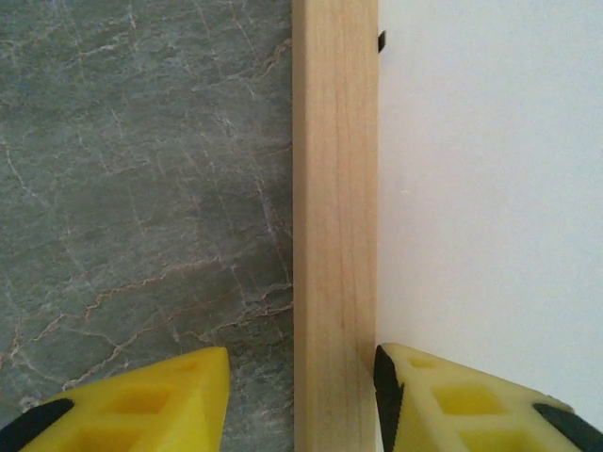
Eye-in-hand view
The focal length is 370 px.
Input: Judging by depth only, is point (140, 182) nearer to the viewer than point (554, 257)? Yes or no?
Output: yes
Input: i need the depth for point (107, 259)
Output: about 10.7 centimeters
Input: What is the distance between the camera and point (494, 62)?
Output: about 12.2 centimeters
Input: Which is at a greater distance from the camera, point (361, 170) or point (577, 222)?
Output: point (577, 222)
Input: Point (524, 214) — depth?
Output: about 12.6 centimeters
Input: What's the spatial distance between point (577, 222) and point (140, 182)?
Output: about 14.6 centimeters
